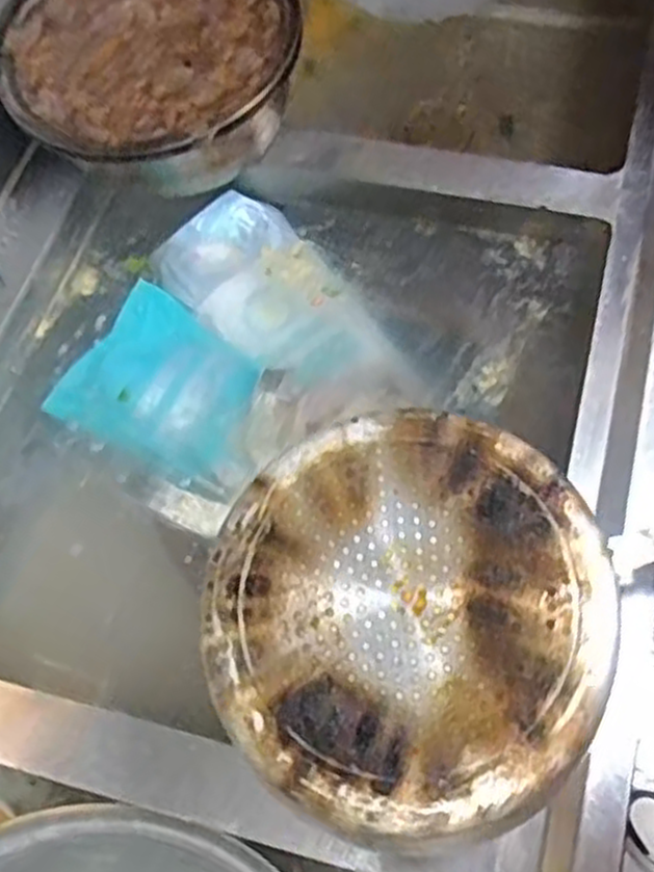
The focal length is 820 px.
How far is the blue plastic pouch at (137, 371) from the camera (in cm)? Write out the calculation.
Opposite edges: (85, 352), (242, 478)
Physical size ~ 19.6 cm
Size in pixels = sqrt((242 - 85)**2 + (478 - 352)**2) = 201 px
Distance = focal length * physical size / size in pixels = 820 * 19.6 / 201 = 80.0 cm
